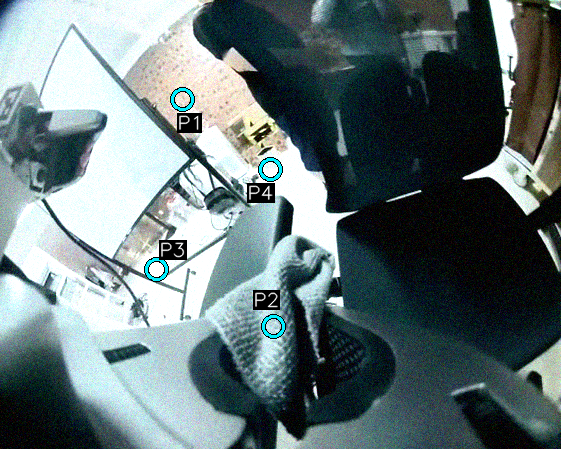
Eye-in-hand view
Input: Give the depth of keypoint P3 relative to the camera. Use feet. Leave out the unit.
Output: 9.6
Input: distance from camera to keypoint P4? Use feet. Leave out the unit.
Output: 8.1
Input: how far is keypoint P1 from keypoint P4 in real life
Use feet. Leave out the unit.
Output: 7.4
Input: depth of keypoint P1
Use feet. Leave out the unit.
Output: 7.7
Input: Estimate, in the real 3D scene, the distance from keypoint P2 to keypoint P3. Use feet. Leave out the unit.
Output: 13.1
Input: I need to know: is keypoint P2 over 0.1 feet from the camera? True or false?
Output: true
